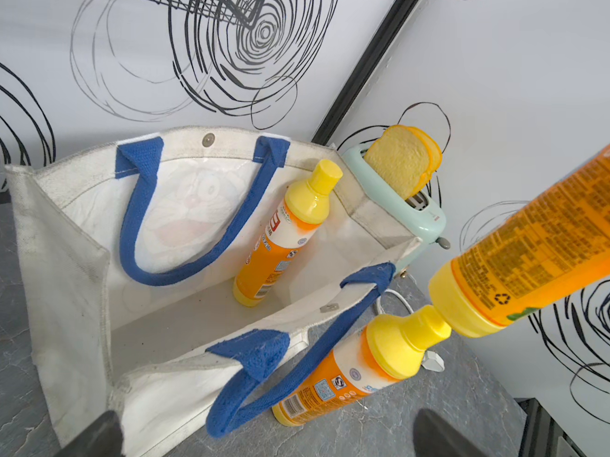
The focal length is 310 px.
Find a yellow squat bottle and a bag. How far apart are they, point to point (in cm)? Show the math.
Yellow squat bottle: pixel (302, 211), depth ≈ 33.4 cm
Bag: pixel (89, 246), depth ≈ 15.8 cm
Offset in the image plane ≈ 13.3 cm
Depth offset = 33.4 - 15.8 = 17.6 cm
Total distance = √(offset in the image plane² + depth offset²) = √(13.3² + 17.6²) = 22.1 cm
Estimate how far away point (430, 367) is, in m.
0.556
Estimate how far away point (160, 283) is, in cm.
35.3
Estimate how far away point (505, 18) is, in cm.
54.5
